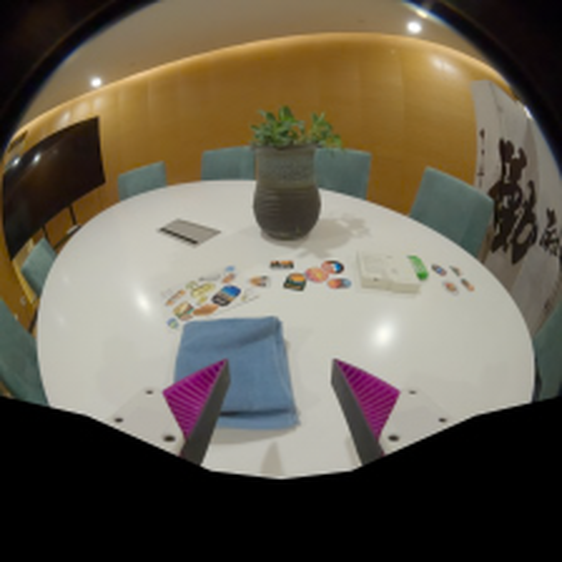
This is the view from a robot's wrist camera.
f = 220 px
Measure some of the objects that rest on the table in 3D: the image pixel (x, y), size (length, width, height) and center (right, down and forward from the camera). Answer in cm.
blue cloth: [259, 395]; [17.9, 16.3, 5.4]; [-7.3, 13.5, 29.8] cm

